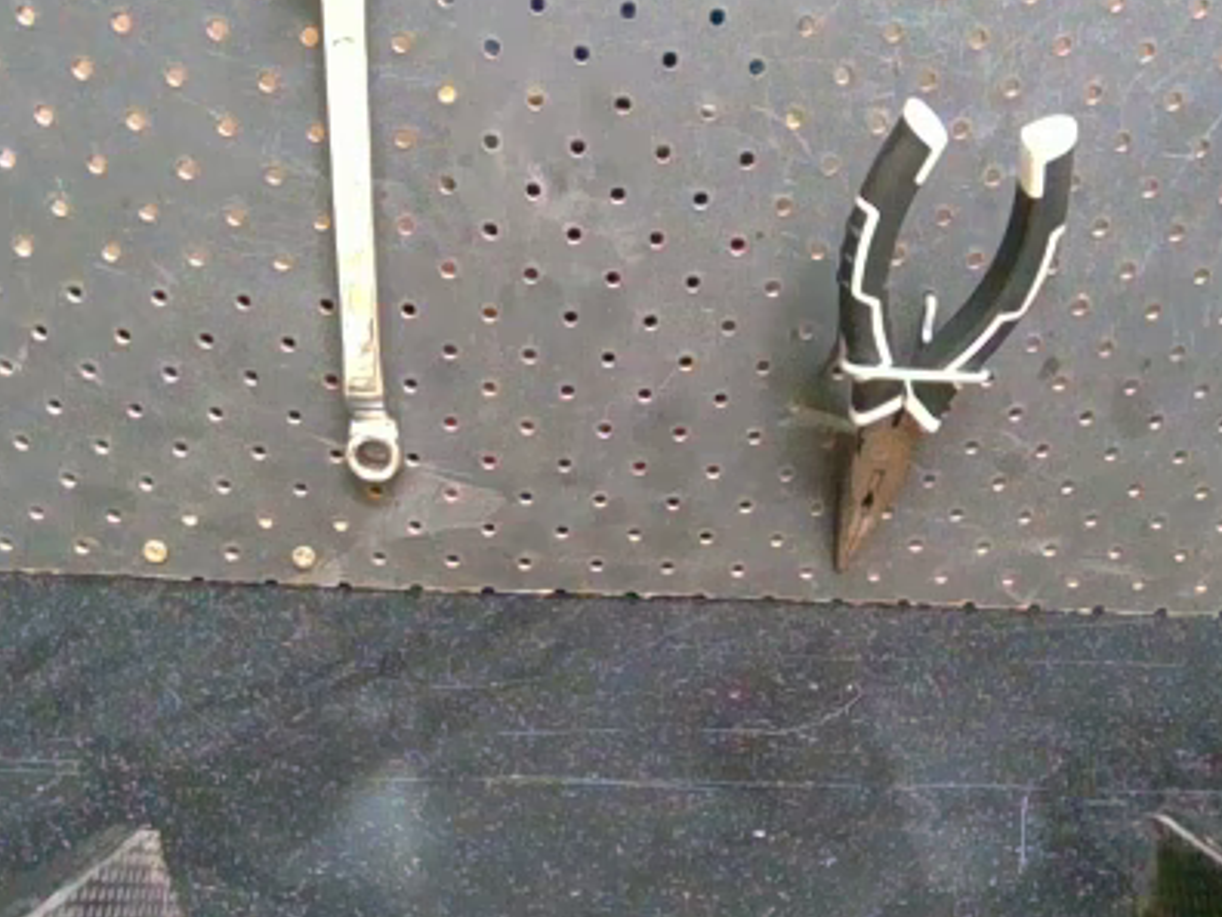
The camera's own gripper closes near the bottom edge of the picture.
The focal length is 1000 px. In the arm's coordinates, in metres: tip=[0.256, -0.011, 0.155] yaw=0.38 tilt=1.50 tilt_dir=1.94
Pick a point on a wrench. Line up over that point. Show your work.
Wrench: pixel (356, 208)
Going straight down, the gripper lands: below the image
Error right in the image ~ -0.098 m
Error up in the image ~ 0.242 m
Image right, in the arm's axes = (cos(yaw), sin(yaw)) = (cos(0.38), sin(0.38)) = (0.929, 0.371)
Image up, in the arm's axes = (-sin(yaw), cos(yaw)) = (-0.371, 0.929)
Move = error right * image right + error up * image up = -0.098 * (0.929, 0.371) + 0.242 * (-0.371, 0.929) = (-0.181, 0.188) m
Goal = tip + move = (0.256, -0.011) + (-0.181, 0.188) = (0.075, 0.177) m
Distance to move = sqrt((-0.181)**2 + 0.188**2) = 0.261 m
Already lined up (within 0.02 m)? 0.261 >= 0.02, so no
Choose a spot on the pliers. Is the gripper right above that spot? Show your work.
Pliers: pixel (1004, 288)
Going straight down, the gripper lands: below the image
Error right in the image ~ 0.092 m
Error up in the image ~ 0.213 m
Image right, in the arm's axes = (cos(yaw), sin(yaw)) = (cos(0.38), sin(0.38)) = (0.929, 0.371)
Image up, in the arm's axes = (-sin(yaw), cos(yaw)) = (-0.371, 0.929)
Move = error right * image right + error up * image up = 0.092 * (0.929, 0.371) + 0.213 * (-0.371, 0.929) = (0.006, 0.232) m
Goal = tip + move = (0.256, -0.011) + (0.006, 0.232) = (0.262, 0.221) m
Distance to move = sqrt(0.006**2 + 0.232**2) = 0.232 m
Lined up (within 0.02 m)? 0.232 >= 0.02, so no
